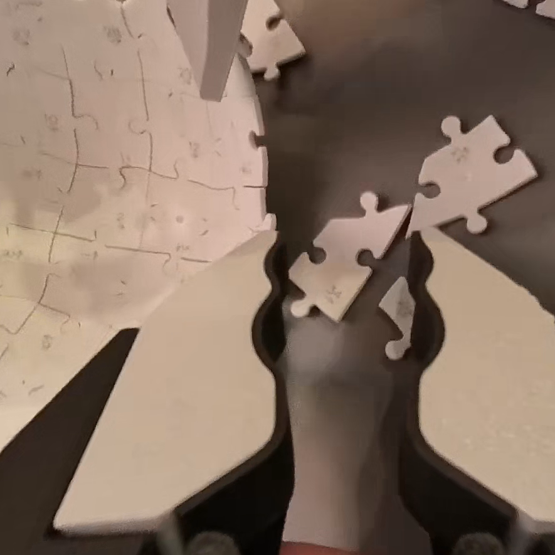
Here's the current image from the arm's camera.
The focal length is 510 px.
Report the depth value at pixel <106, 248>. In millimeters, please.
Roughly 157 mm.
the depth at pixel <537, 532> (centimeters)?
The depth is 5.7 cm.
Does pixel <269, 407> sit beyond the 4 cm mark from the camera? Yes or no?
Yes
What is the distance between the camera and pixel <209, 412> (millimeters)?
About 78 mm from the camera.
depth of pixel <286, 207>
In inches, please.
Pixel <286, 207> sits about 6.6 in away.
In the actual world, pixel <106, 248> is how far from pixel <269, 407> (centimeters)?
It's about 9.7 cm.
